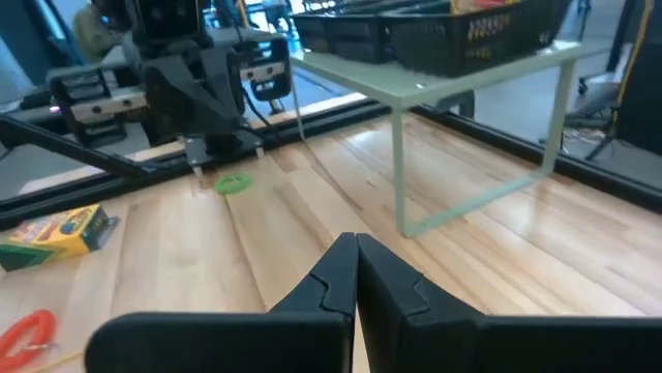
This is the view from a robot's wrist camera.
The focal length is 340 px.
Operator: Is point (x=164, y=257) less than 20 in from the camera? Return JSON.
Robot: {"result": true}
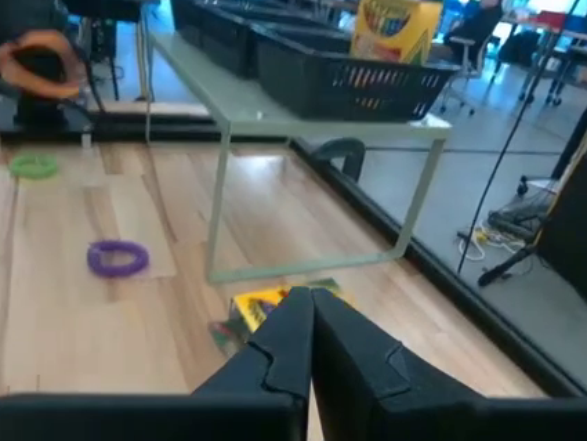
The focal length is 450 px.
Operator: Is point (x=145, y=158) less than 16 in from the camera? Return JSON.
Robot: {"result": false}
